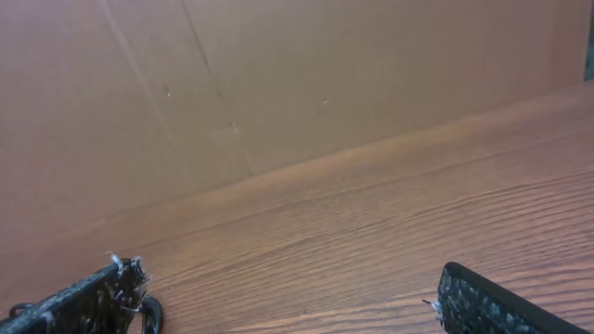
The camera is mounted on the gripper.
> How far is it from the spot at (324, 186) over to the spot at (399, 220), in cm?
about 16.7 cm
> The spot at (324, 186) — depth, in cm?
about 52.8 cm
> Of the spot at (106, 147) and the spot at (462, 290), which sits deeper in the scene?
the spot at (106, 147)
